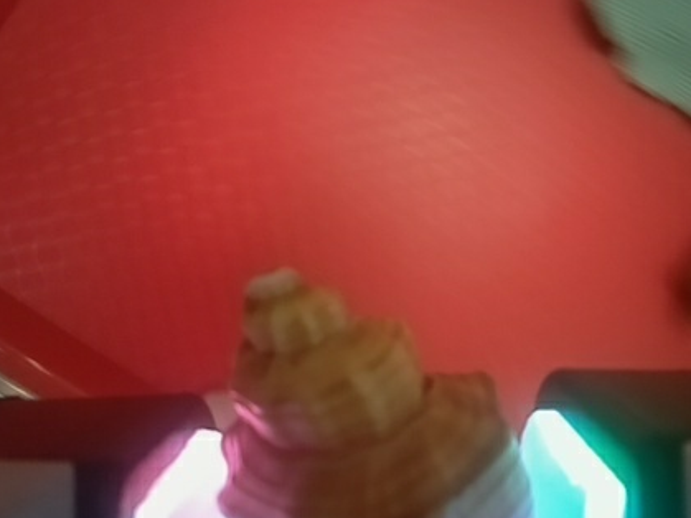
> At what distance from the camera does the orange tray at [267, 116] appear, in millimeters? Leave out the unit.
191
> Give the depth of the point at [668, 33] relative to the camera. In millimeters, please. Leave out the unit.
190
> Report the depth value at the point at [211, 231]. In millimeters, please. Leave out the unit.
196
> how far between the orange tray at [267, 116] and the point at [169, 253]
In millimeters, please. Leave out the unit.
61
